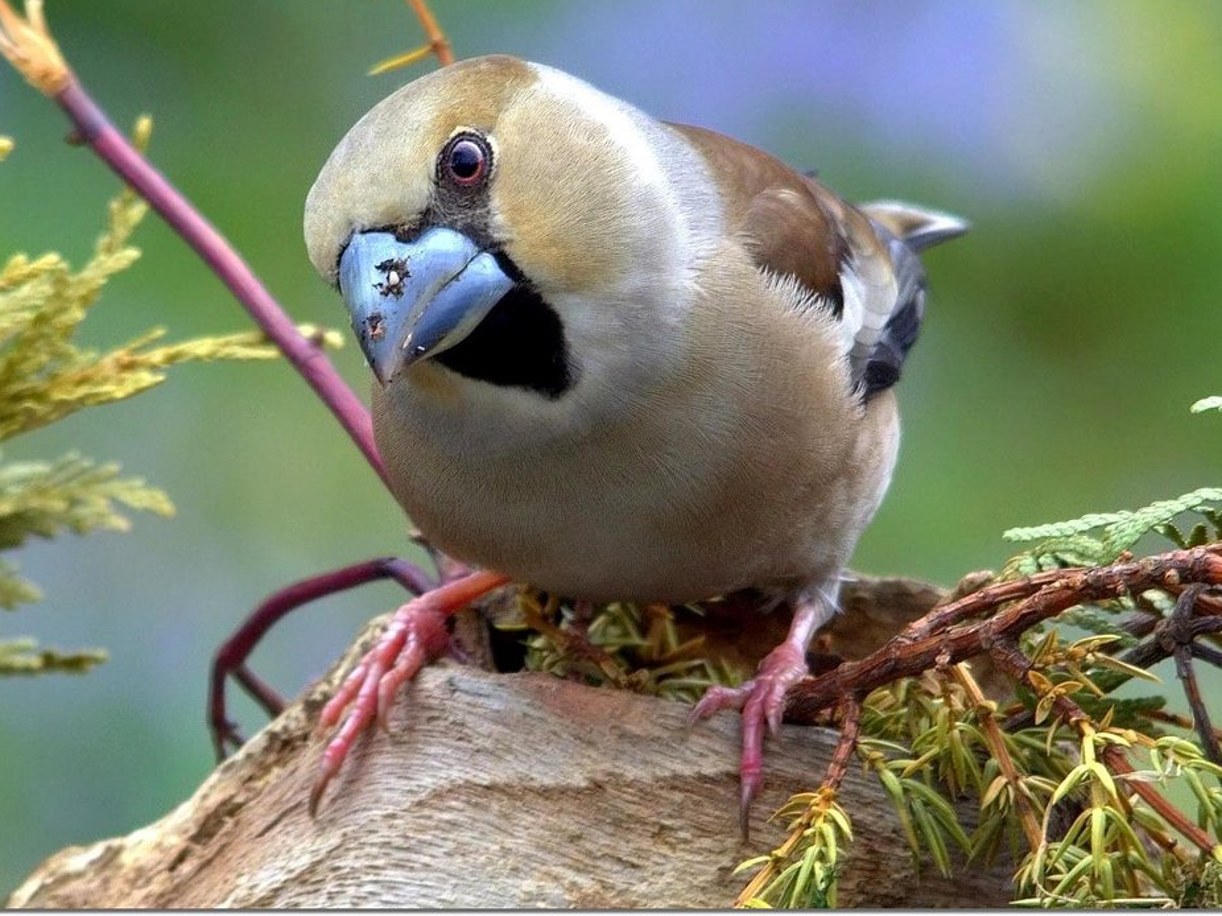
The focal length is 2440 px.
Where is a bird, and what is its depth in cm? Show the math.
Pixel: (615, 360)
Edges: (368, 114), (837, 589)
Apparent span = √((837 - 368)² + (589 - 114)²) = 668 px
Real span ≈ 10.6 cm
Depth = focal length × real span / apparent span = 2440 × 10.6 / 668 = 38.7 cm
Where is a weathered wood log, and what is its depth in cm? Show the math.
Pixel: (492, 812)
Edges: (9, 899), (1007, 867)
Apparent span = √((1007 - 9)² + (899 - 867)²) = 999 px
Real span ≈ 14.9 cm
Depth = focal length × real span / apparent span = 2440 × 14.9 / 999 = 36.4 cm
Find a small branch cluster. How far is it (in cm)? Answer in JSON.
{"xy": [1078, 717], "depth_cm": 32.5}
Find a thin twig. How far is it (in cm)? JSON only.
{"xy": [1023, 617], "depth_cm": 32.3}
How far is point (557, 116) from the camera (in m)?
0.37
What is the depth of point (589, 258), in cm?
36.5
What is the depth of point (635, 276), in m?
0.38
